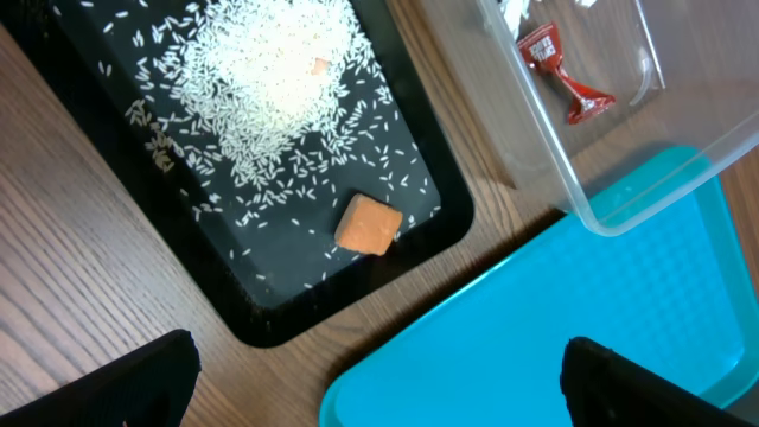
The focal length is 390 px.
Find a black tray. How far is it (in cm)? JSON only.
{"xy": [269, 303], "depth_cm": 29.3}
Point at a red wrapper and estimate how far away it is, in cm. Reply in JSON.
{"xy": [541, 51], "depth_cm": 27.7}
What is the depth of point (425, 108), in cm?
25.6
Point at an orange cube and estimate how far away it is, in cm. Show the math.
Position in the image: (370, 223)
Opposite edges: (343, 215), (392, 240)
Apparent size = √((392 − 343)² + (240 − 215)²) = 55 px
Actual size ≈ 4.0 cm
Distance = focal length × actual size / apparent size = 390 × 4.0 / 55 = 28.4 cm
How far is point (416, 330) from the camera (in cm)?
32.5
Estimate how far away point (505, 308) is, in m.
0.340
